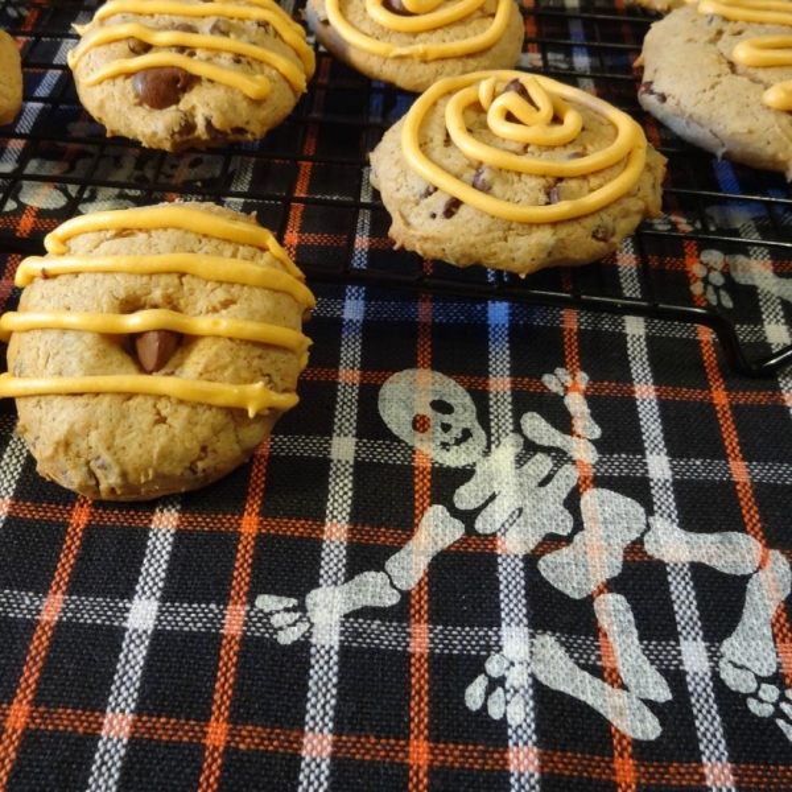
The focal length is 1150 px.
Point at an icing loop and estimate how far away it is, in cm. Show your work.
Location: (526, 127)
Endpoints: (407, 119), (644, 161)
Size in the image = √((644 − 407)² + (161 − 119)²) = 241 px
True size ≈ 5.7 cm
Distance from the camera = focal length × true size ÷ size in the image = 1150 × 5.7 ÷ 241 = 27.2 cm
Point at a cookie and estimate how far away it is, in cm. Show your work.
Location: (514, 174)
Endpoints: (371, 169), (661, 177)
Size in the image = √((661 − 371)² + (177 − 169)²) = 290 px
True size ≈ 6.8 cm
Distance from the camera = focal length × true size ÷ size in the image = 1150 × 6.8 ÷ 290 = 27.0 cm
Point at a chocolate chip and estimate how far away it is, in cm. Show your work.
Location: (161, 86)
Endpoints: (135, 91), (192, 79)
Size in the image = √((192 − 135)² + (91 − 79)²) = 58 px
True size ≈ 1.4 cm
Distance from the camera = focal length × true size ÷ size in the image = 1150 × 1.4 ÷ 58 = 27.8 cm
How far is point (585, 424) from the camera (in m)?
0.277
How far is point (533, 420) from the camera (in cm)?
27.7
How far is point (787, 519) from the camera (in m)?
0.263
